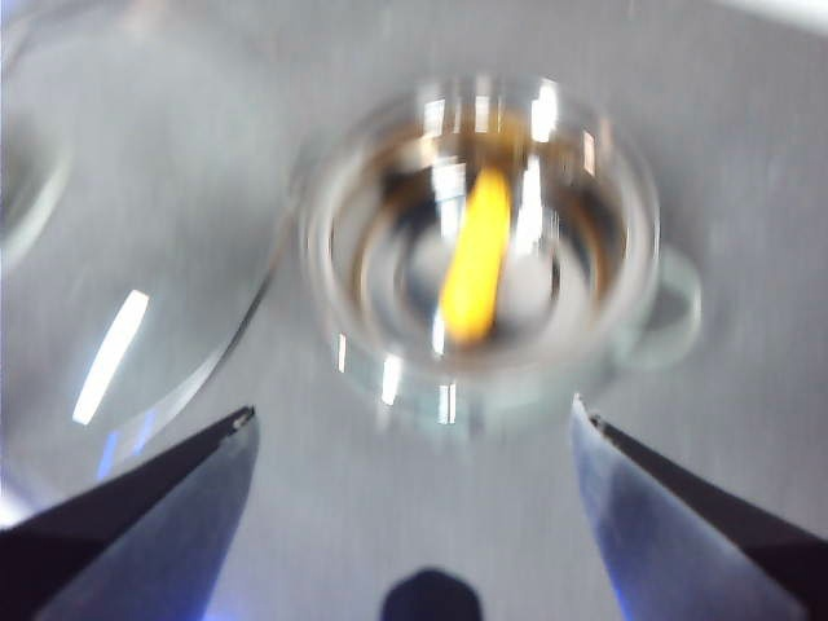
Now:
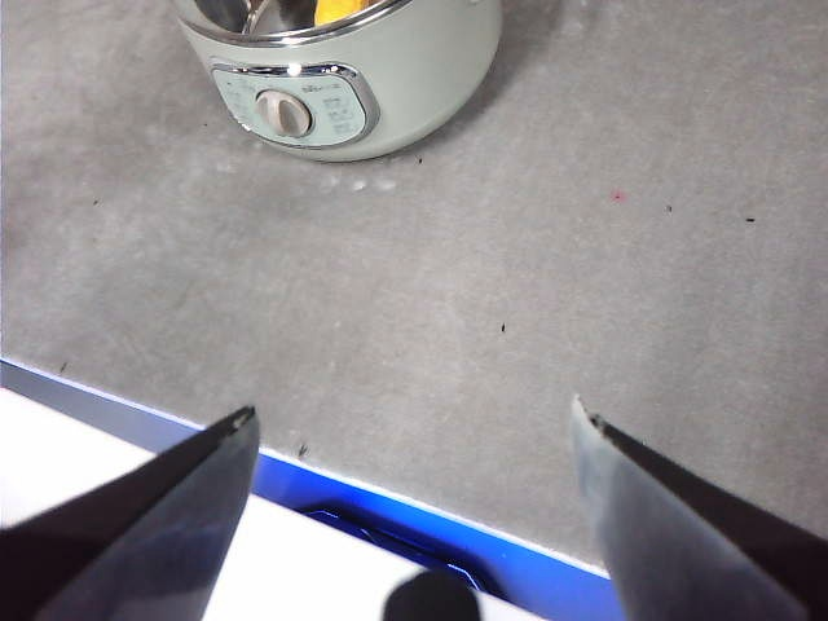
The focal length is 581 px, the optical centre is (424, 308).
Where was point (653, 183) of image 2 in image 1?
hidden
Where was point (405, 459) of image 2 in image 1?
out of view
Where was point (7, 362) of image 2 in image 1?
hidden
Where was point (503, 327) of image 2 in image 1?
out of view
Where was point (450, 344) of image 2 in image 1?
out of view
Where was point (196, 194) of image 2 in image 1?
[279, 392]
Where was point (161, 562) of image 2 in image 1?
on the gripper
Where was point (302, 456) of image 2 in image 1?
out of view
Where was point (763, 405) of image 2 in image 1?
out of view
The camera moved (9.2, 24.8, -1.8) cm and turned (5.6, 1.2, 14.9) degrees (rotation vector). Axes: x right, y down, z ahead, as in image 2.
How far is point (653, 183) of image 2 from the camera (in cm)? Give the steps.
Same point in image 1: hidden, so can't triangulate
Estimated depth ≈ 42.9 cm
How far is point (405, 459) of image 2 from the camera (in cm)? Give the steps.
Same point in image 1: out of view, so can't triangulate
Estimated depth ≈ 38.0 cm
